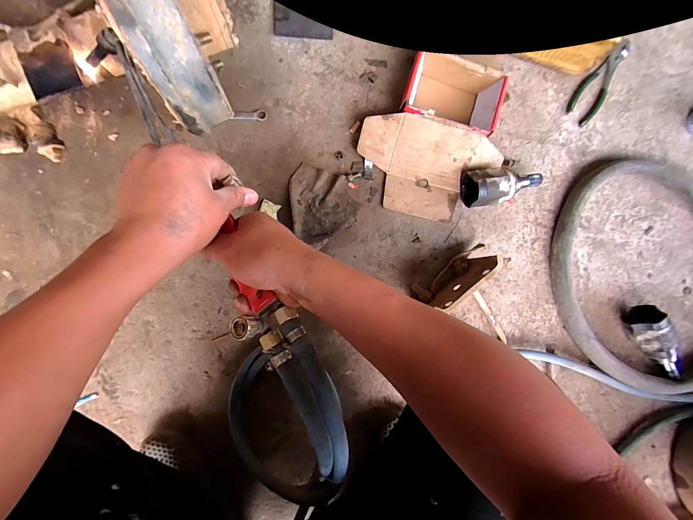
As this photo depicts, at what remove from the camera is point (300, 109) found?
0.634m

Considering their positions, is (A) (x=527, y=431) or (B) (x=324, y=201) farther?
(B) (x=324, y=201)

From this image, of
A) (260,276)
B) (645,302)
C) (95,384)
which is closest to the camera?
(260,276)

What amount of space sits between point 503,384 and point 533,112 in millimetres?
706

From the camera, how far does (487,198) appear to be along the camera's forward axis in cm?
60.0

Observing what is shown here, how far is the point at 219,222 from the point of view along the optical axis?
27.8cm

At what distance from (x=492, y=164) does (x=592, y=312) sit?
385mm

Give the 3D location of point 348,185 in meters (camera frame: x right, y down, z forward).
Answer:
(0.003, -0.155, 0.637)

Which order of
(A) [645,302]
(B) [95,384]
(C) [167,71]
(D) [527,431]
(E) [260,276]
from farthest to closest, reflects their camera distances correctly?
1. (A) [645,302]
2. (B) [95,384]
3. (C) [167,71]
4. (E) [260,276]
5. (D) [527,431]

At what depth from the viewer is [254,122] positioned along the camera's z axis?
24.44 inches

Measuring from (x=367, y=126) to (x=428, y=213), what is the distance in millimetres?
217

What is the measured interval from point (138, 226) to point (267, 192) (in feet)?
1.328

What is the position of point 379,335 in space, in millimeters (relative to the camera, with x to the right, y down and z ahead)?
(26, 59, 237)

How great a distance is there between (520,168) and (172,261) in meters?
0.700

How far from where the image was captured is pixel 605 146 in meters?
0.685

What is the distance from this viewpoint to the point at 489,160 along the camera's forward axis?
2.090ft

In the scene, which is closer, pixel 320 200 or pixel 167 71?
pixel 167 71

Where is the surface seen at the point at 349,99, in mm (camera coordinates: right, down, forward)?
(5, -339, 640)

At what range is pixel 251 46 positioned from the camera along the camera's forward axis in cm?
63.0

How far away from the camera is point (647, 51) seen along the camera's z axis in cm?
70.9

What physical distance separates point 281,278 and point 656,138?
37.07 inches

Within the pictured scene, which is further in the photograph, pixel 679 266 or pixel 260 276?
pixel 679 266

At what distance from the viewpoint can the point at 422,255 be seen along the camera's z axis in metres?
0.640
